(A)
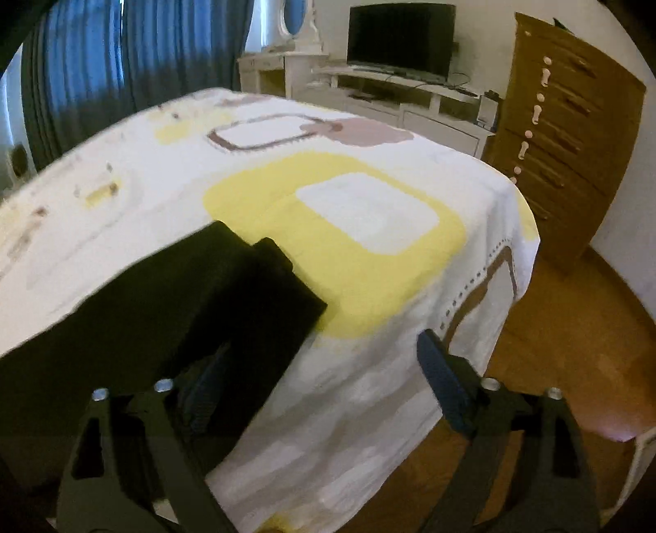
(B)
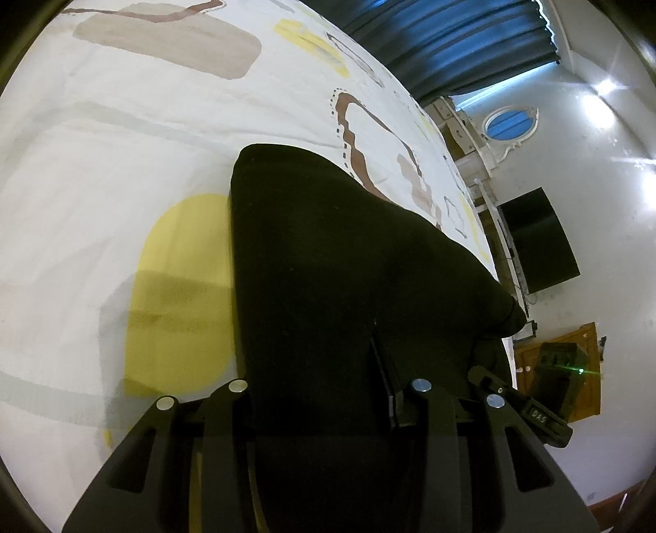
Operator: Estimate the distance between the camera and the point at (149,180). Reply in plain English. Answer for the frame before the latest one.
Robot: The photo places the point at (149,180) at a depth of 30.9 cm.
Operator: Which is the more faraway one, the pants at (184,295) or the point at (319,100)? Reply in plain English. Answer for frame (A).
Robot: Of the two, the pants at (184,295) and the point at (319,100), the farther is the point at (319,100).
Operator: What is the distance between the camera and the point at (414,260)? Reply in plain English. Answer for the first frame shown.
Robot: The point at (414,260) is at a depth of 21.0 cm.
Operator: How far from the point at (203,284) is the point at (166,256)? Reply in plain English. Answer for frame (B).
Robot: The distance separating the point at (166,256) and the point at (203,284) is roughly 2.2 cm.
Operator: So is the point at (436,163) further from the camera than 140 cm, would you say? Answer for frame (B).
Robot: nope
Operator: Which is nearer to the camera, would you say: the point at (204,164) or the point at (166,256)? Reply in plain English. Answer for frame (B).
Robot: When the point at (204,164) and the point at (166,256) are compared by distance to the camera, the closer is the point at (166,256).
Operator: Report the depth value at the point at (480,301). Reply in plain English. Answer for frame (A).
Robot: Looking through the camera, the point at (480,301) is about 24.6 cm away.
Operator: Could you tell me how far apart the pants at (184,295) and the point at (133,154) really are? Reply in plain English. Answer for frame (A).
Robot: The distance separating the pants at (184,295) and the point at (133,154) is roughly 52.3 cm.
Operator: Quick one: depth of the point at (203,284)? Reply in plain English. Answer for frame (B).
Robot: From the lens, the point at (203,284) is about 10.5 cm away.
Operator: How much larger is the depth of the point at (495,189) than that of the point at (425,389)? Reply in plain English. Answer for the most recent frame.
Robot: Along the optical axis, the point at (495,189) is offset behind the point at (425,389) by 199.7 cm.
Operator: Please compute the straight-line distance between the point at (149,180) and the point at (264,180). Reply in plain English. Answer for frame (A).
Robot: The estimated distance from the point at (264,180) to the point at (149,180) is 20.3 cm.
